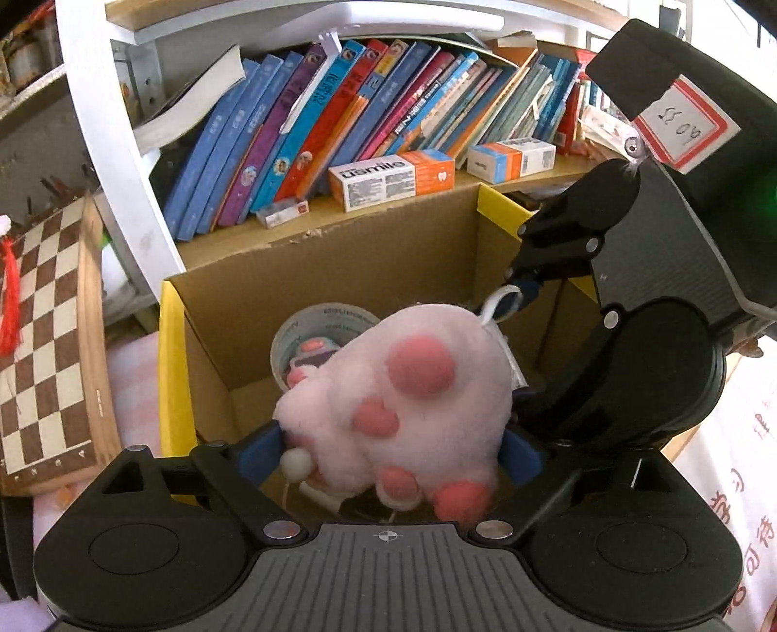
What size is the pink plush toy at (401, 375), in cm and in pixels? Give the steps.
True size ≈ 6.9 cm
Opposite edges: (376, 490), (417, 305)
Size in pixels = √((417 - 376)² + (490 - 305)²) = 189 px
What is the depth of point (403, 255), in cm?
26.5
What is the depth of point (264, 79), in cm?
30.0
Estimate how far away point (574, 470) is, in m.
0.08
